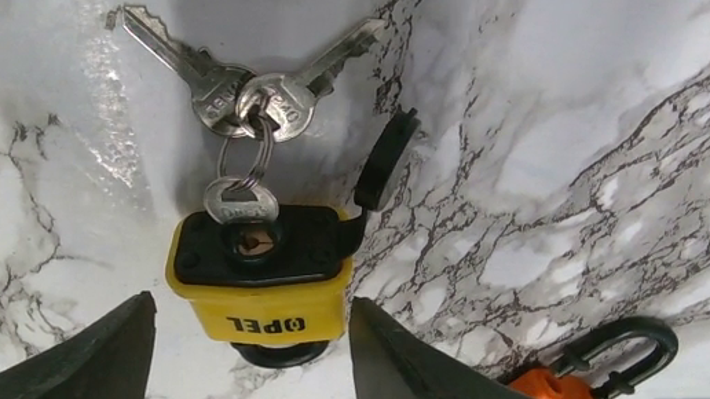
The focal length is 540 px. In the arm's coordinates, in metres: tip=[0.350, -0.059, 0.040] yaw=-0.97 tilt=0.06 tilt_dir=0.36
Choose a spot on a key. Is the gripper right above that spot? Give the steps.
Key: pixel (293, 95)
Going straight down, the gripper lands at: (251, 308)
Offset right in the image ~ 0.012 m
Offset up in the image ~ 0.053 m
Image right, in the arm's axes = (cos(yaw), sin(yaw)) = (cos(-0.97), sin(-0.97)) = (0.565, -0.825)
Image up, in the arm's axes = (-sin(yaw), cos(yaw)) = (0.825, 0.565)
Move = offset right * image right + offset up * image up = 0.012 * (0.565, -0.825) + 0.053 * (0.825, 0.565) = (0.051, 0.020) m
Goal = tip + move = (0.350, -0.059) + (0.051, 0.020) = (0.401, -0.039) m
Distance to move = sqrt(0.051**2 + 0.020**2) = 0.055 m
Lined up (within 0.02 m)? 0.055 >= 0.02, so no
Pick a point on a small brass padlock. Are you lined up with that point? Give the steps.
Small brass padlock: pixel (263, 285)
Going straight down, the gripper lands at: (251, 308)
Offset right in the image ~ 0.004 m
Offset up in the image ~ 0.014 m
Image right, in the arm's axes = (cos(yaw), sin(yaw)) = (cos(-0.97), sin(-0.97)) = (0.565, -0.825)
Image up, in the arm's axes = (-sin(yaw), cos(yaw)) = (0.825, 0.565)
Move = offset right * image right + offset up * image up = 0.004 * (0.565, -0.825) + 0.014 * (0.825, 0.565) = (0.014, 0.005) m
Goal = tip + move = (0.350, -0.059) + (0.014, 0.005) = (0.364, -0.054) m
Distance to move = sqrt(0.014**2 + 0.005**2) = 0.015 m
Lined up (within 0.02 m)? 0.015 < 0.02, so yes
